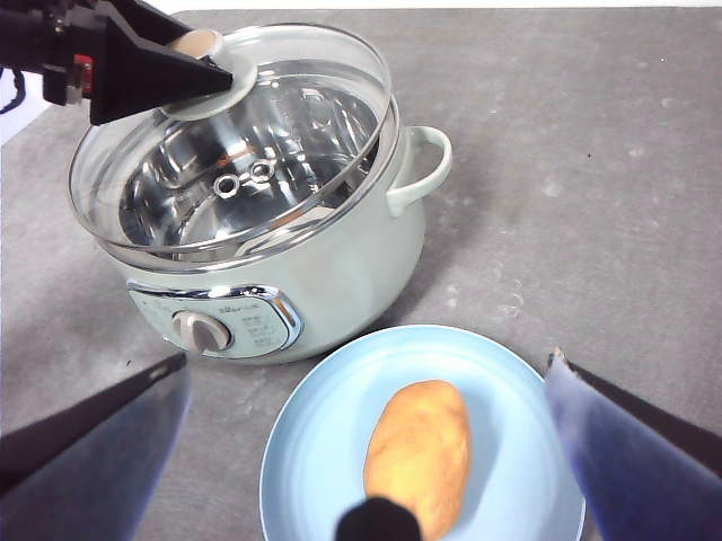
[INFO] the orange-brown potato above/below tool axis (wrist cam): down: 12.6 cm
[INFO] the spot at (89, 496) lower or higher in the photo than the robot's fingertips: lower
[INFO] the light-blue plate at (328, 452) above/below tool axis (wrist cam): down: 17.4 cm
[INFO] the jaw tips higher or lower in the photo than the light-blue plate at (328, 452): higher
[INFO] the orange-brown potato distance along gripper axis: 11.3 cm
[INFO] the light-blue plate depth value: 35.4 cm
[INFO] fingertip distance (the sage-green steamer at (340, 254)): 19.9 cm
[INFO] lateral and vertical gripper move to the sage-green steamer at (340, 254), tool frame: left: 1.9 cm and down: 3.7 cm
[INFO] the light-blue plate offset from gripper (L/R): left: 2.8 cm
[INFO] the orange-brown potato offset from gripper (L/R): right: 2.7 cm
